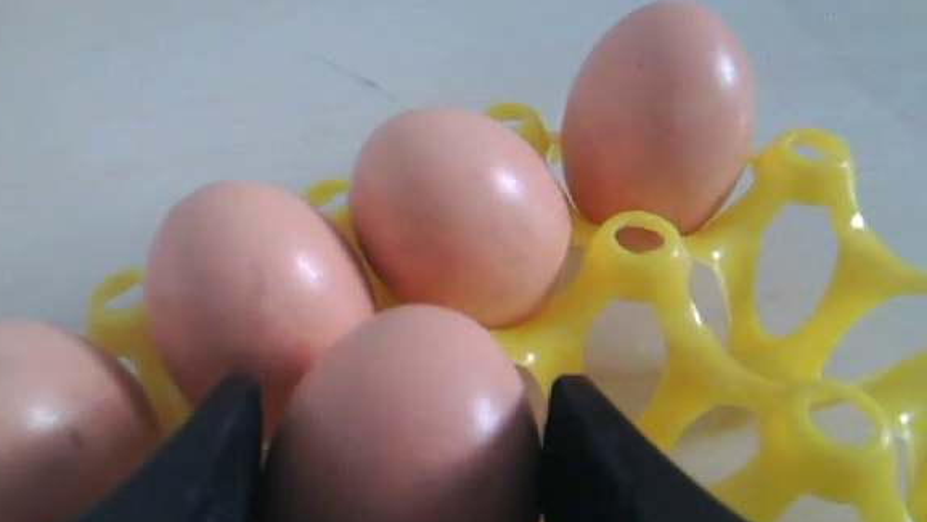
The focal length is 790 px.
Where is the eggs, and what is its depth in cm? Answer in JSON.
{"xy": [460, 212], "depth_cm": 15.1}
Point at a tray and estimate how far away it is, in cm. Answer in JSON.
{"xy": [799, 338], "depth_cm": 17.7}
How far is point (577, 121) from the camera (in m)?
0.188
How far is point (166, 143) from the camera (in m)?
0.261
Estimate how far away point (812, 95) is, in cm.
25.8
